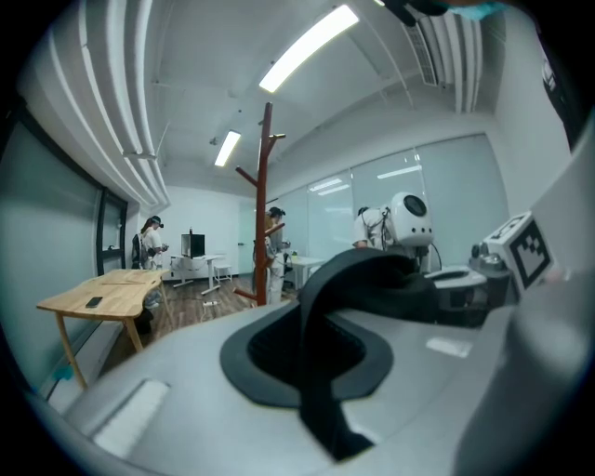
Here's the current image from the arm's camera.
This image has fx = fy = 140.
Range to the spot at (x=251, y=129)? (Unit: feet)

8.3

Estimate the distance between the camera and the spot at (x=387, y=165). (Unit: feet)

6.3

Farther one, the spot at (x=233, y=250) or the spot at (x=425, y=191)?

spot at (x=233, y=250)

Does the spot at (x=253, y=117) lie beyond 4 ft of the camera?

Yes.

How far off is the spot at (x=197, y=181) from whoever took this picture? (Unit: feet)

11.1

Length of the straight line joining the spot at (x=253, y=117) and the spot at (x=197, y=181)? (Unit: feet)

8.1

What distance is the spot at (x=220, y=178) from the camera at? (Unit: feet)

12.6

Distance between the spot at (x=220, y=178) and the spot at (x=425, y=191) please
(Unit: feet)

16.1

